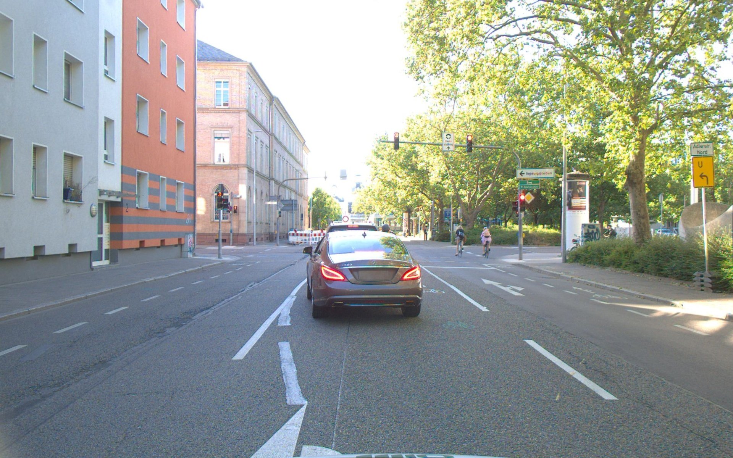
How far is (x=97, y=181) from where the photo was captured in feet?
64.5

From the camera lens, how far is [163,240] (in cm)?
2660

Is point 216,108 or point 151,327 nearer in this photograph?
point 151,327

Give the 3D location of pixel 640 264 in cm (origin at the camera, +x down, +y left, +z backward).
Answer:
(120, -864, -1985)

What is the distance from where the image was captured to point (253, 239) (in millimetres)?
50909

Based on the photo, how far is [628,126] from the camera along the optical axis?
62.4ft

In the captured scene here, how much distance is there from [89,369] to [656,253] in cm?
1642

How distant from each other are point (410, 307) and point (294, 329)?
6.90ft

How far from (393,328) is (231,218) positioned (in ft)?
133

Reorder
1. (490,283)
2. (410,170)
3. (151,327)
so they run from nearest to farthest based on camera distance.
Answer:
(151,327)
(490,283)
(410,170)

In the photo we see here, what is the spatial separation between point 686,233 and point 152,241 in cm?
1926

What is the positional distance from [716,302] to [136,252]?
19436mm

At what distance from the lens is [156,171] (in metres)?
25.3

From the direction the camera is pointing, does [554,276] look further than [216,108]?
No

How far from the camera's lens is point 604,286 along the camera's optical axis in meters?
17.6

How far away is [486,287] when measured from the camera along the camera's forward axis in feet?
52.8

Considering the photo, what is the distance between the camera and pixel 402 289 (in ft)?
31.6

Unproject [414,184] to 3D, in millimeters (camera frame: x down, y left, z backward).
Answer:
(-4603, -5006, -72909)

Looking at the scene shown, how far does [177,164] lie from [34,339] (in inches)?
806

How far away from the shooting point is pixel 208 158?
1895 inches

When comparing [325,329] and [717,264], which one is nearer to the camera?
[325,329]

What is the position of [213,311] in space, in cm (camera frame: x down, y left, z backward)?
(154, 297, -1156)

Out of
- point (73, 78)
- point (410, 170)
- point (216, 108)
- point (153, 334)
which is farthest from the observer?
point (410, 170)
